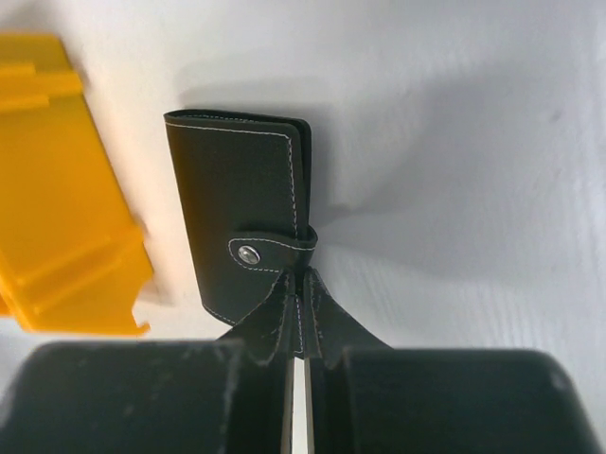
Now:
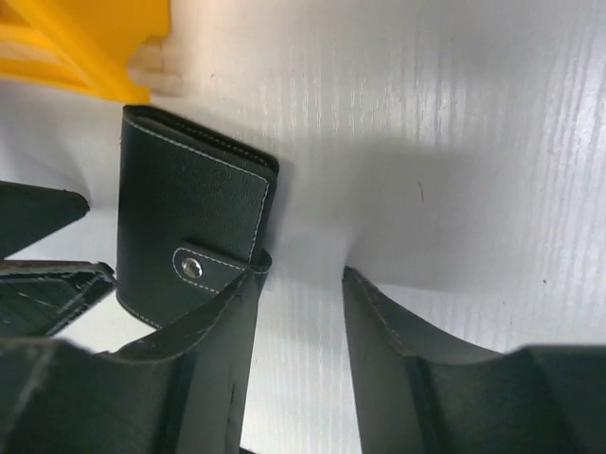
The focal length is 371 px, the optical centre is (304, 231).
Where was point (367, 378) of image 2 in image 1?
on the gripper
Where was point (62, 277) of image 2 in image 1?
moved
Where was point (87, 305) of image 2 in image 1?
moved
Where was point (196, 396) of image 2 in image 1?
on the gripper
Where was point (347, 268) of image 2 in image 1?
moved
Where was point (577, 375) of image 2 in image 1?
on the gripper
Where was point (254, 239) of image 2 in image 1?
moved
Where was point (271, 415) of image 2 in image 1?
out of view
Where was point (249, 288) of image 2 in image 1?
on the gripper
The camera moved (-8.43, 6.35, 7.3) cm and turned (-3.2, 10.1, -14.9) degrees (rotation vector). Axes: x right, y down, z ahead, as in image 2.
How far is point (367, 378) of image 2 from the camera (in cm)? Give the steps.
Match in image 1: it moves with the camera, so can't triangulate
Depth by eye ~ 9.8 cm
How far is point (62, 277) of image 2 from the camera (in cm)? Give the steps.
Match in image 1: it moved, so can't triangulate
Depth by eye ~ 13.3 cm
